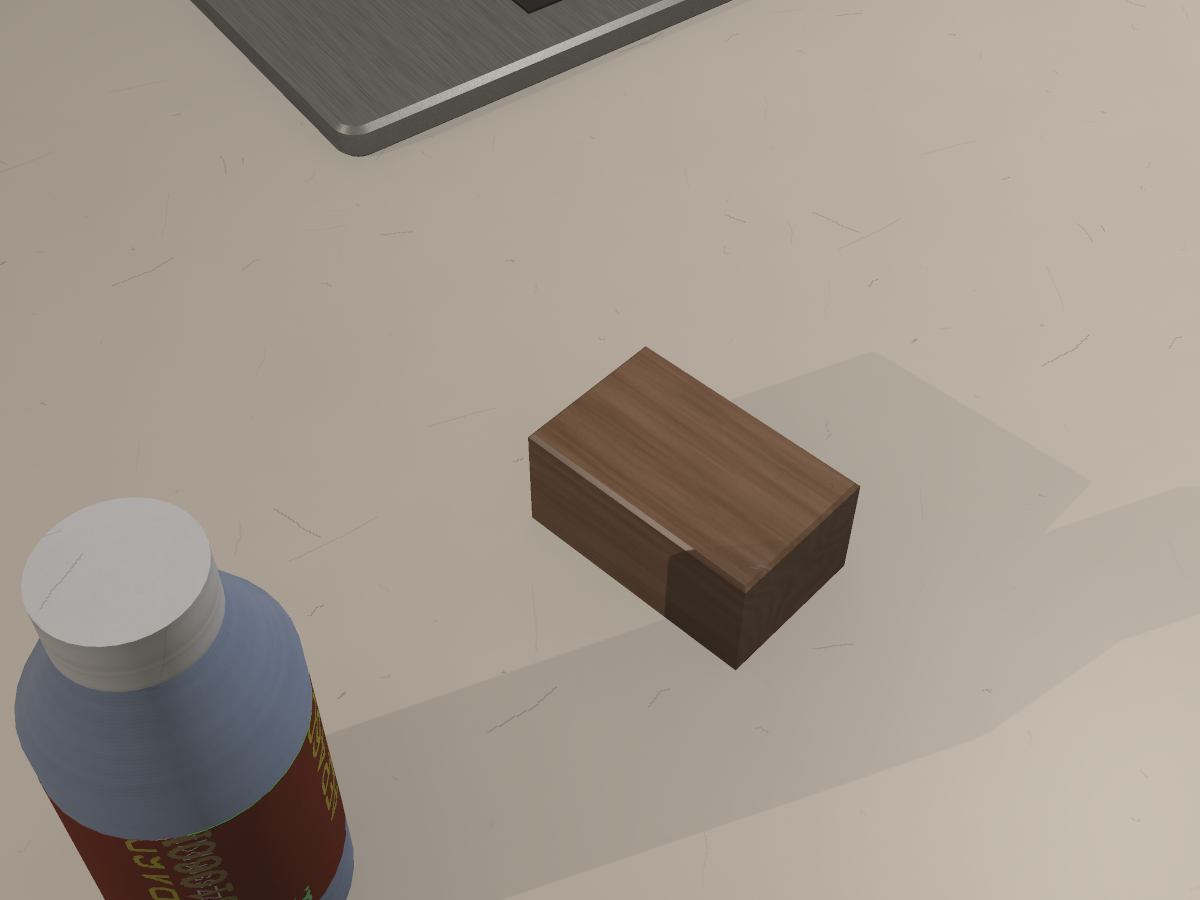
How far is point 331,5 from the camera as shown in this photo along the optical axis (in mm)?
526

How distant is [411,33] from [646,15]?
80mm

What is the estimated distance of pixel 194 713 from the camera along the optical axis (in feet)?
0.834

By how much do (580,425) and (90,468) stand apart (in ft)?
0.441

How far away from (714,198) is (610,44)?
8.2cm

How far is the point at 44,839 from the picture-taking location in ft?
1.099

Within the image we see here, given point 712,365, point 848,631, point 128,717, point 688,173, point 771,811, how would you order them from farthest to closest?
point 688,173, point 712,365, point 848,631, point 771,811, point 128,717

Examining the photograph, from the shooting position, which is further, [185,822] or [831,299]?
[831,299]

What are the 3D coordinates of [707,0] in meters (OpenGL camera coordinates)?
(0.038, 0.158, -0.539)

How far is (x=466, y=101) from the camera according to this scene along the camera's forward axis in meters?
0.500

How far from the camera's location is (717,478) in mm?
360

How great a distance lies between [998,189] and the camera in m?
0.481

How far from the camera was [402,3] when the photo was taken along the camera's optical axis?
1.728 ft

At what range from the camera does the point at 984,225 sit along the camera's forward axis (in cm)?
46.9

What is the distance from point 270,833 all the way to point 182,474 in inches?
5.82

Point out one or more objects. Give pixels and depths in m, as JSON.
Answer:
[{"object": "bottle", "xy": [175, 716], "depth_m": 0.253}]

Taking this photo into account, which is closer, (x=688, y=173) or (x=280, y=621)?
(x=280, y=621)

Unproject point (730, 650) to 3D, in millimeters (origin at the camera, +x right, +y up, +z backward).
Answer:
(30, -47, -359)
